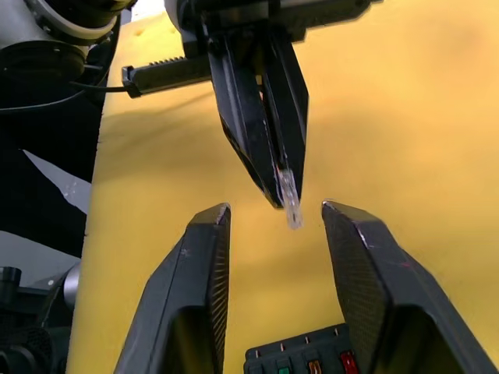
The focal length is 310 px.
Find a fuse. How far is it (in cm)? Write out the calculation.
Location: (290, 198)
Edge pixels: (285, 169), (295, 228)
Apparent size = √((295 - 285)² + (228 - 169)²) = 60 px
Real size ≈ 1.9 cm
Distance from the camera = focal length · real size / apparent size = 310 · 1.9 / 60 = 9.8 cm
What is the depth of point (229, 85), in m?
0.111
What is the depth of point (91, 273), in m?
0.255
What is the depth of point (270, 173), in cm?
10.0
